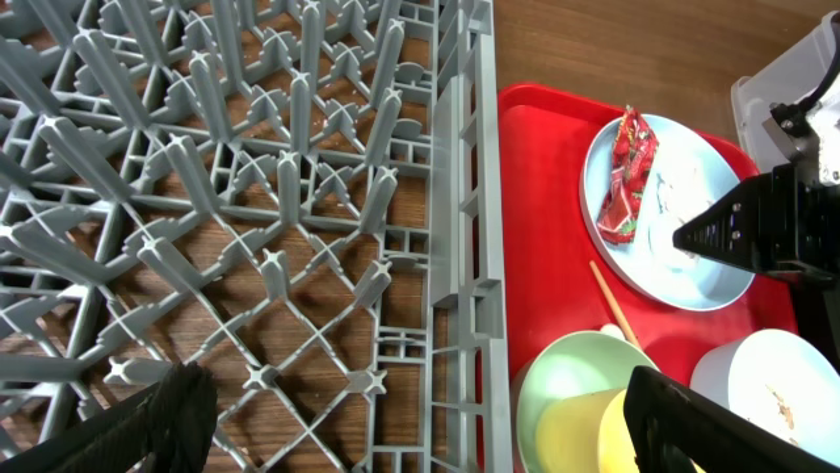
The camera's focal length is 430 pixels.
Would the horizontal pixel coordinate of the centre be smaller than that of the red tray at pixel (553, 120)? yes
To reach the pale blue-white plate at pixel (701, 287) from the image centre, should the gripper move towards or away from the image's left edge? away from
